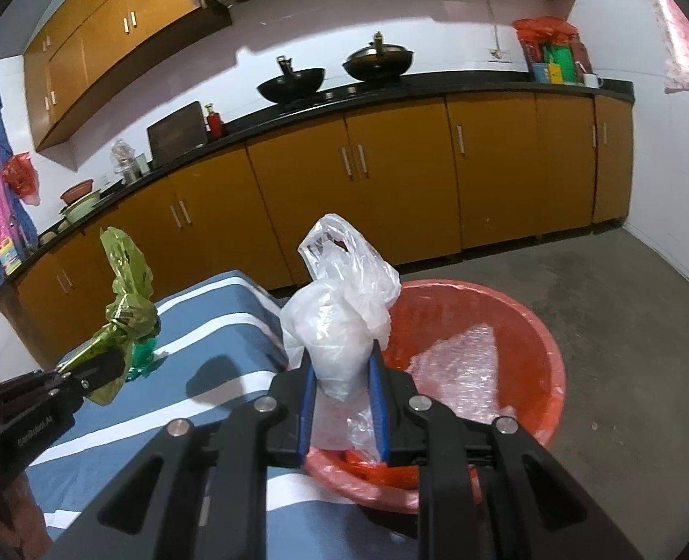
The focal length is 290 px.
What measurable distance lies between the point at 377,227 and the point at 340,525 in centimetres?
105.2

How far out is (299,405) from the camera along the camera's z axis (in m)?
0.08

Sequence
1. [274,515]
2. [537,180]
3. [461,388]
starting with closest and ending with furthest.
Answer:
[274,515], [461,388], [537,180]

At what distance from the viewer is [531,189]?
1.00 metres

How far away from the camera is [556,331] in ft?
2.51

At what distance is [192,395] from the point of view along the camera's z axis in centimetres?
28.2

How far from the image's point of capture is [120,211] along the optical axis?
1050mm

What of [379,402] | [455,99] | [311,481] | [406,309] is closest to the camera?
[379,402]

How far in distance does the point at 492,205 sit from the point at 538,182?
25.9cm

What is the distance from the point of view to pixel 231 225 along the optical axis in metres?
1.11

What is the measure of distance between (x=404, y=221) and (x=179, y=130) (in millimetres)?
1370

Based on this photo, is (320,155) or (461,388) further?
(320,155)

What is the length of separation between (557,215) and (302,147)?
1.17 m

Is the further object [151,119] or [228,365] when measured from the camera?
[151,119]

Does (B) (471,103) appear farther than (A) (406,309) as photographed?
Yes

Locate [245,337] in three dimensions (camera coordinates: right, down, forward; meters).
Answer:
(-0.129, 0.075, 0.353)

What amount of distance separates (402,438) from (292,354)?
6.9 centimetres

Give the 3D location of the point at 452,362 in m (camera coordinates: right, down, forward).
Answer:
(0.126, 0.096, 0.310)

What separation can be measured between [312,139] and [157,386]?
2.990 ft

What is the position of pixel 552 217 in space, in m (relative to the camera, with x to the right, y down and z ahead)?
(0.969, -0.290, 1.064)

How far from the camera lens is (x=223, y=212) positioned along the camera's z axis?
1079 millimetres

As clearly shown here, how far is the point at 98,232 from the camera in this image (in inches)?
43.35

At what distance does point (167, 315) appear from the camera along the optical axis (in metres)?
0.45
